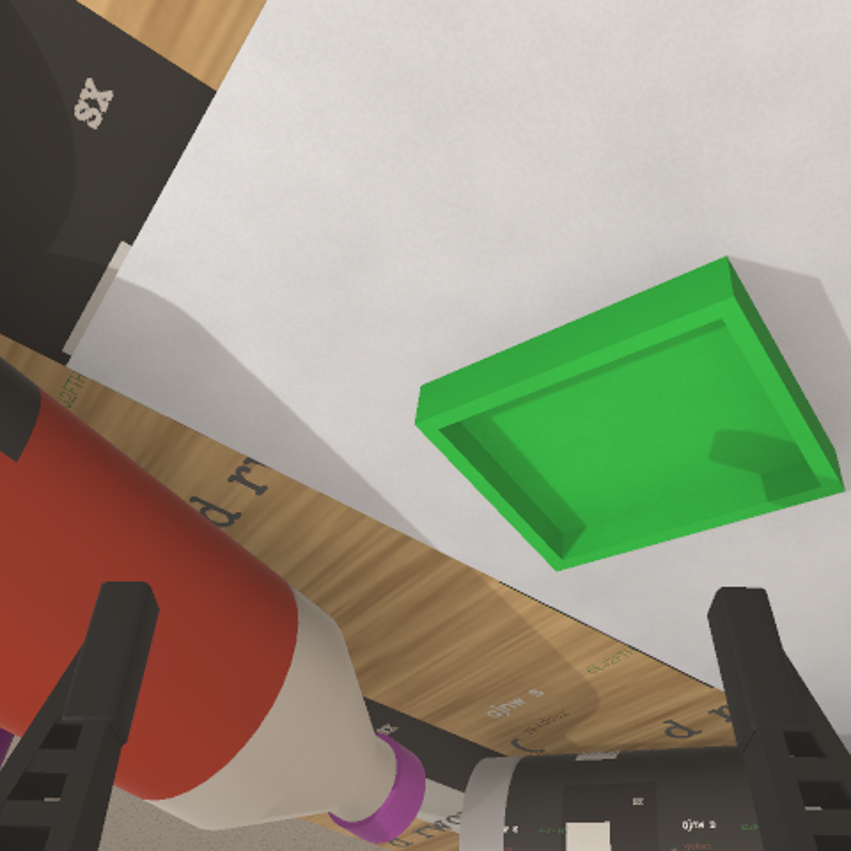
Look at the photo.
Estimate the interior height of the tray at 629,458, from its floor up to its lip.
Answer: 0.8 cm.
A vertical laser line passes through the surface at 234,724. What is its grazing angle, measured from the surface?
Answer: 40°.
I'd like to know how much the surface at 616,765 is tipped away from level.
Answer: 51°.
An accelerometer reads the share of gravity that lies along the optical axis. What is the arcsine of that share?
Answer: 42°.
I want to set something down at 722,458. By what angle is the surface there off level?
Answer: 0°.
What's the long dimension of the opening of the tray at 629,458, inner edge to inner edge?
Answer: 6.2 cm.
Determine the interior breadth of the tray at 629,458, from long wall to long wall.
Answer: 5.3 cm.
